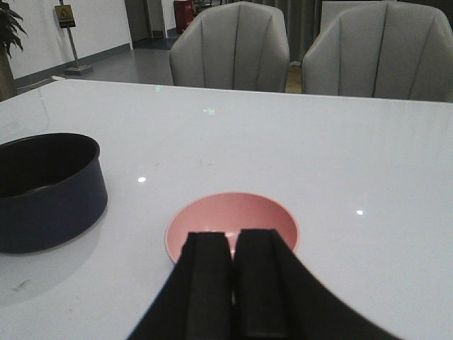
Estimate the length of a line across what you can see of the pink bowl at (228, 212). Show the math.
Physical size ~ 13.2 cm
Opposite edges: (166, 230), (293, 218)
Size in the image = sqrt((293 - 166)**2 + (230 - 218)**2) = 128 px
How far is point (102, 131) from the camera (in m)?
0.734
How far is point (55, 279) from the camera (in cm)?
38.0
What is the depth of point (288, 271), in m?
0.088
